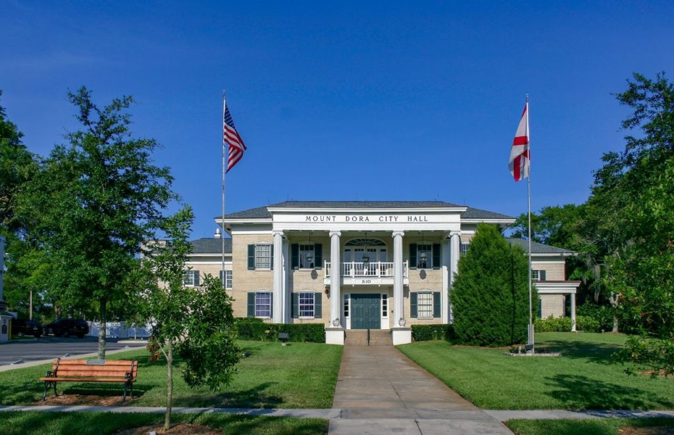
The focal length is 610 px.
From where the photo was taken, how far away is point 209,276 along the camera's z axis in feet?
37.1

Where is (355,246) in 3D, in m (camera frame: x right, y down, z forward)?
(1.21, 1.93, 40.75)

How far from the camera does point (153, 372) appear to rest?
18.8 metres

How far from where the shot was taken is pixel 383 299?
40.2 metres

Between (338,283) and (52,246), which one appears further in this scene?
(338,283)

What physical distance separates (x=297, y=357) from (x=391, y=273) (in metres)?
15.5

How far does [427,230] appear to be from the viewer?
37781 mm

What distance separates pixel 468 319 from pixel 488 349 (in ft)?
6.09

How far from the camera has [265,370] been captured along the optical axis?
766 inches

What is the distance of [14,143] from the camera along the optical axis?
51.9 m

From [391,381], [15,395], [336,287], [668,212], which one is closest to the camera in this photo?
[668,212]

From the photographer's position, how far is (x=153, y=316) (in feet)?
34.7

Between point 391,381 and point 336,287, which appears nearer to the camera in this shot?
point 391,381

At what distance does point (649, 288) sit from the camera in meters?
10.1

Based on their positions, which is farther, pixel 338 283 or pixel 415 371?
pixel 338 283

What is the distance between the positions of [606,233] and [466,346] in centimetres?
1218

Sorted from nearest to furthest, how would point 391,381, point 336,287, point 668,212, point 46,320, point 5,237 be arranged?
1. point 668,212
2. point 391,381
3. point 336,287
4. point 5,237
5. point 46,320

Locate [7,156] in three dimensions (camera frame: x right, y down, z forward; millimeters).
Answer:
(-24481, -4500, 45406)

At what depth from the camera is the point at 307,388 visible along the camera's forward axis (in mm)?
15500

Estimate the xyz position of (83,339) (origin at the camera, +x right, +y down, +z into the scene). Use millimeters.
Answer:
(-18220, 8791, 43875)

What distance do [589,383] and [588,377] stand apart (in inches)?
52.0

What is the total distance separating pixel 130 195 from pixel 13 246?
3776 centimetres

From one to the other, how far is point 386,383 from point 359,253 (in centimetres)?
2314
